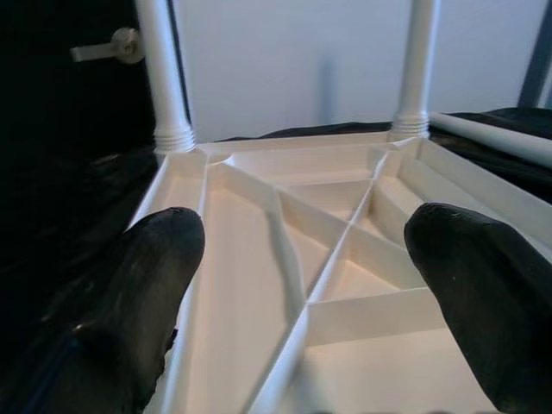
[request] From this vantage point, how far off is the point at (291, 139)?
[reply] Roughly 0.485m.
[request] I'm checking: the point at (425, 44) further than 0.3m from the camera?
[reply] Yes.
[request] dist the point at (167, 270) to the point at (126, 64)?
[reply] Roughly 0.762m.
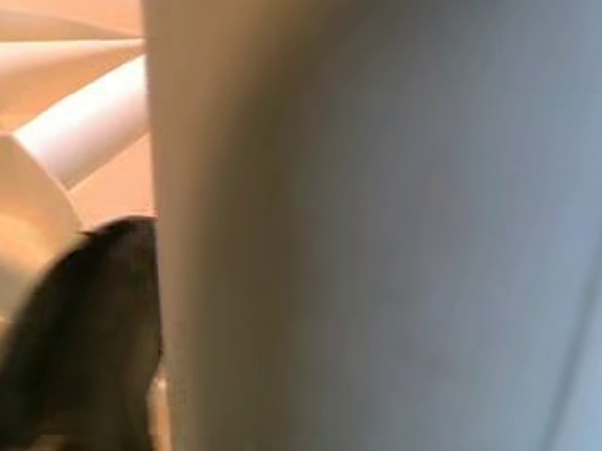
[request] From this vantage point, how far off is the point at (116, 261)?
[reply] Roughly 0.079m.
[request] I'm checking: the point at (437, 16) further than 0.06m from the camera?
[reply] No.
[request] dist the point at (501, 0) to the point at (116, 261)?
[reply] Roughly 0.053m.
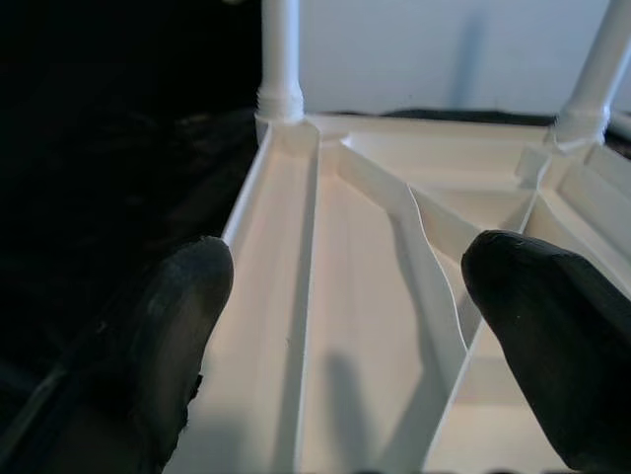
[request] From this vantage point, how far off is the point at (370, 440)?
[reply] Roughly 0.157m.
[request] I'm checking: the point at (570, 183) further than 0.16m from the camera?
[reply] Yes.
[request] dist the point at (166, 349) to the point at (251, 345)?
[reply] Roughly 0.131m.
